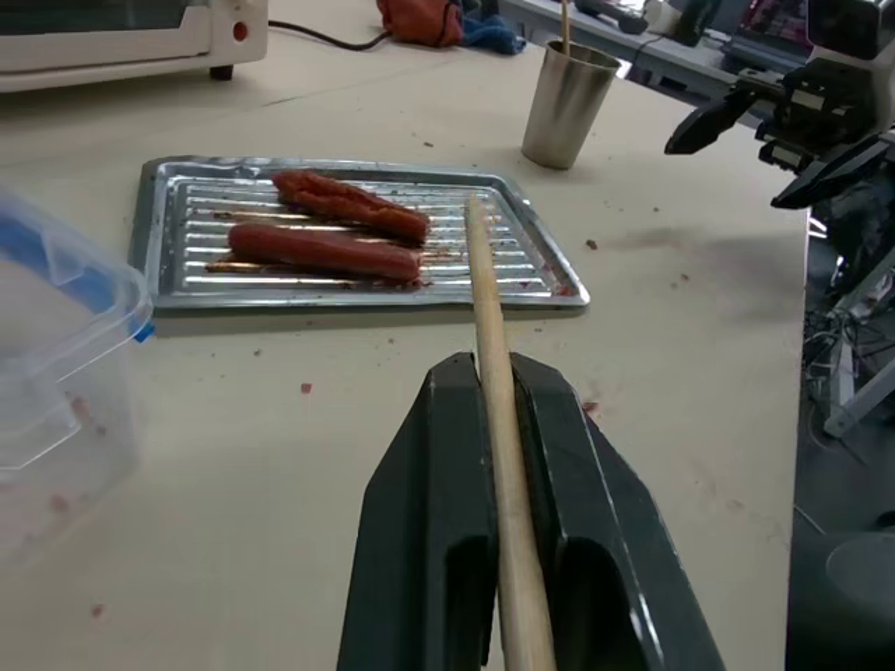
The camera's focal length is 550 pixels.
Does the glossy reddish-brown sausage at (256,241) fall short of being as far from the camera as the wooden skewer at (526,635)?
(A) no
(B) yes
Answer: A
If a flash went off at the camera, which object would its light reach first, the metal cup at (574,84) or the glossy reddish-brown sausage at (256,241)?
(A) the metal cup
(B) the glossy reddish-brown sausage
Answer: B
Zoomed in at the top of this image and scrolling down, which of the metal cup at (574,84) or the wooden skewer at (526,635) comes into view first?
(A) the wooden skewer
(B) the metal cup
Answer: B
After swapping the metal cup at (574,84) with the glossy reddish-brown sausage at (256,241), is the glossy reddish-brown sausage at (256,241) on the right or left side of the metal cup at (574,84), as seen by the camera?
(A) left
(B) right
Answer: B
A scanner reads this picture one horizontal line at a time, beginning with the top line. Which of the glossy reddish-brown sausage at (256,241) or the wooden skewer at (526,635) does it reach first?
(A) the glossy reddish-brown sausage
(B) the wooden skewer
Answer: A
